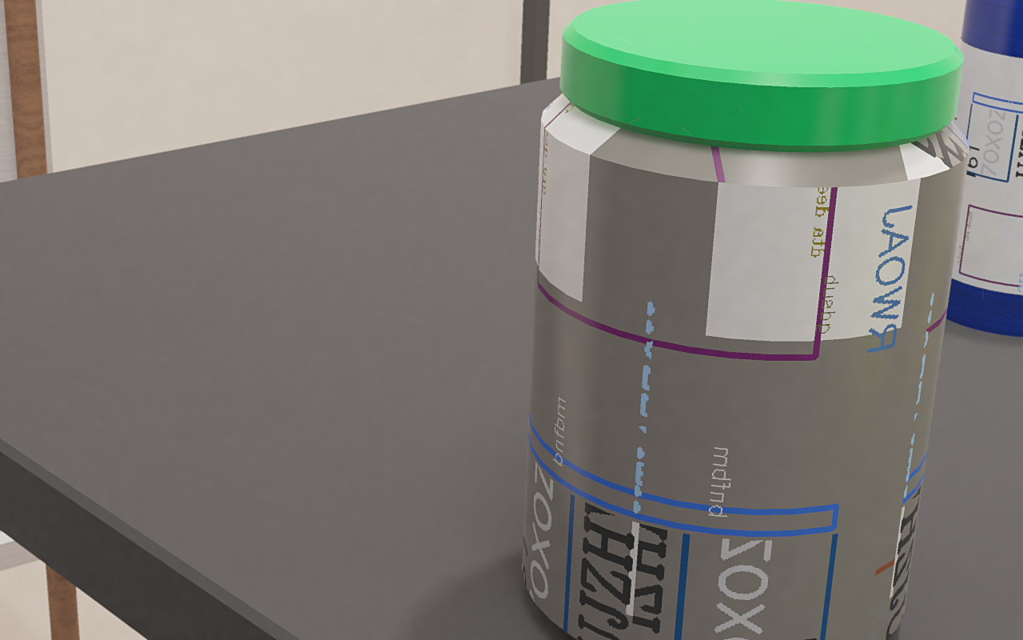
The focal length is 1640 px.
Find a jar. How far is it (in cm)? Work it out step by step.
Location: (738, 318)
Opposite edges: (533, 313), (943, 331)
Apparent size = √((943 − 533)² + (331 − 313)²) = 410 px
Real size ≈ 8.5 cm
Distance = focal length × real size / apparent size = 1640 × 8.5 / 410 = 34.0 cm
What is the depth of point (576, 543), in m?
0.347
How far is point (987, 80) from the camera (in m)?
0.529
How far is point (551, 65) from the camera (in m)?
3.395
